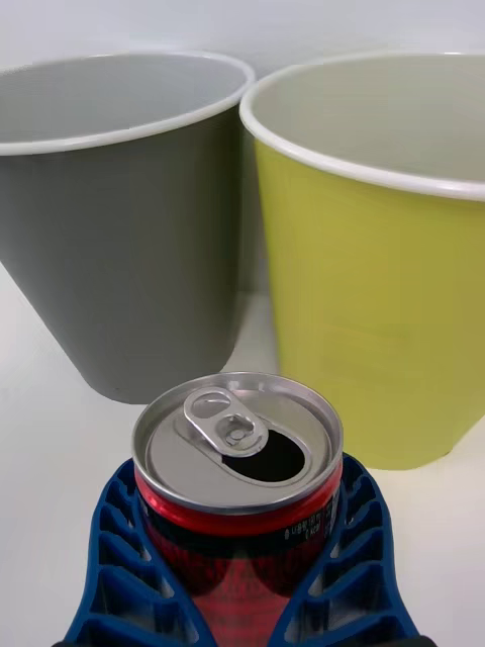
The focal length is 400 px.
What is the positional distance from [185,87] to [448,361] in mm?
275

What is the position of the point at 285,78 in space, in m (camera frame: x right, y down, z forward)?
(0.028, -0.149, 0.236)

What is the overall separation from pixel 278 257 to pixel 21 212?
0.436 feet

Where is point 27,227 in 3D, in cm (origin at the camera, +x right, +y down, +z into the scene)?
(-11.0, -5.1, 20.5)

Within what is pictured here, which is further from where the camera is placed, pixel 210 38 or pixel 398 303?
pixel 210 38

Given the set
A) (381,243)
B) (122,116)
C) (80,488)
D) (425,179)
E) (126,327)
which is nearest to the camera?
(425,179)

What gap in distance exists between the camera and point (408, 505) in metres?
0.272

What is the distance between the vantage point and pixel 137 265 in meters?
0.234

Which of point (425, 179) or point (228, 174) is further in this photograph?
point (228, 174)

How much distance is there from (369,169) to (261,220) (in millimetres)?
258

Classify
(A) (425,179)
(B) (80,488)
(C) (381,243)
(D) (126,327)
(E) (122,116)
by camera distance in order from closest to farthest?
(A) (425,179) → (C) (381,243) → (D) (126,327) → (B) (80,488) → (E) (122,116)

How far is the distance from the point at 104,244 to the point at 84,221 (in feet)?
0.058

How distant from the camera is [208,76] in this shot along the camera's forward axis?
29.1 cm

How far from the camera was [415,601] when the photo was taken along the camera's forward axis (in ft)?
0.764

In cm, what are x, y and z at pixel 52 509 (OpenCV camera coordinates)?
(-13.4, 13.2, 28.3)

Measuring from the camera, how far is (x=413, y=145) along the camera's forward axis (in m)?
0.290

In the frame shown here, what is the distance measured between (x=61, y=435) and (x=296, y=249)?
257 millimetres

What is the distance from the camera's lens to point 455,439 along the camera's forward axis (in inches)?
10.77

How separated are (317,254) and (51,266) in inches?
5.99

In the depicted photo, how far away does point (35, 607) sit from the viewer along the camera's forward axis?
24.0 cm

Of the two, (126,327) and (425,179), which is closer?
(425,179)

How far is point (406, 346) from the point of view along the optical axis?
188 mm

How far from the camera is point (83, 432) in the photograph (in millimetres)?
329
